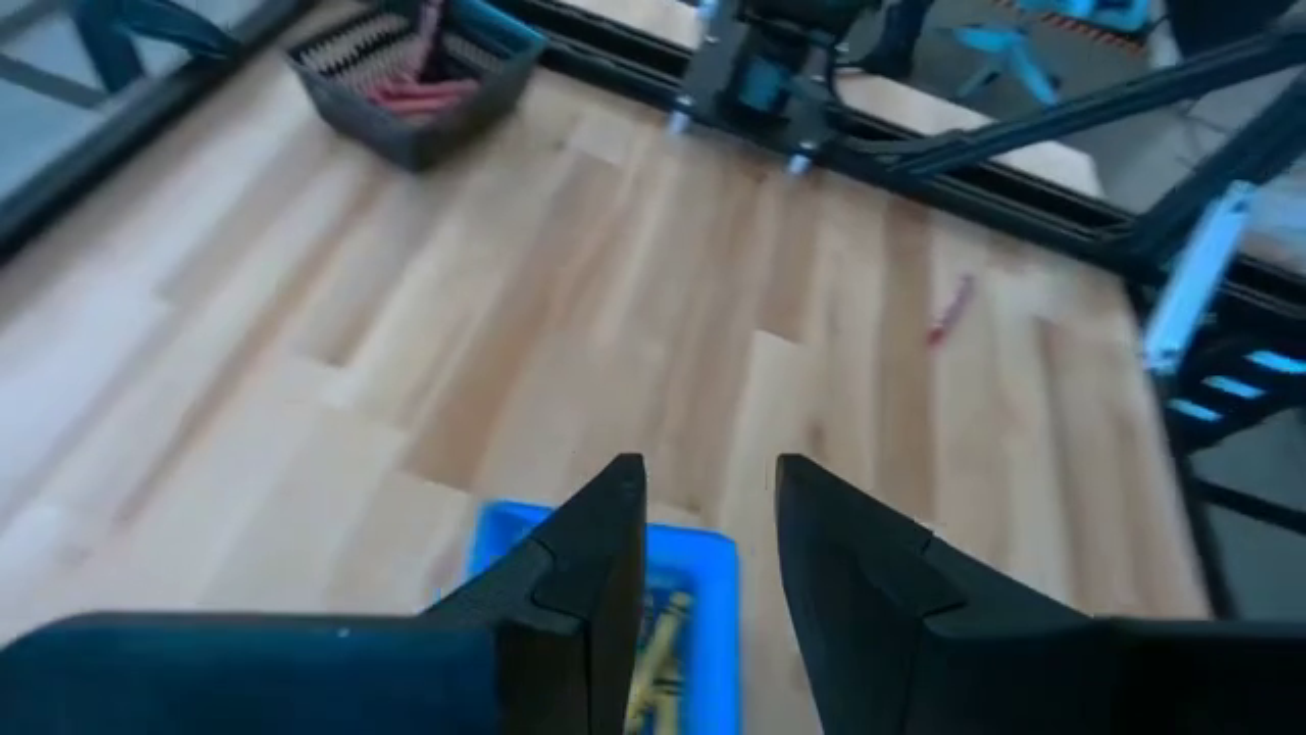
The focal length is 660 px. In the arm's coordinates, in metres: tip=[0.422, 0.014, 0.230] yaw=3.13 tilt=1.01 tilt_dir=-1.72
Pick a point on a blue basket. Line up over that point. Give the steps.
Blue basket: pixel (690, 554)
Where the gripper would land: (566, 730)
Gap right in the image ≈ 0.046 m
Gap up in the image ≈ 0.066 m
Image right, in the arm's axes = (cos(yaw), sin(yaw)) = (cos(3.13), sin(3.13)) = (-1.000, 0.012)
Image up, in the arm's axes = (-sin(yaw), cos(yaw)) = (-0.012, -1.000)
Move = gap right * image right + gap up * image up = 0.046 * (-1.000, 0.012) + 0.066 * (-0.012, -1.000) = (-0.047, -0.065) m
New position = tip + move = (0.422, 0.014) + (-0.047, -0.065) = (0.375, -0.051) m
Distance to move = sqrt((-0.047)^2 + (-0.065)^2) = 0.080 m
Lined up to begin with (within 0.02 m)? 0.080 >= 0.02, so no
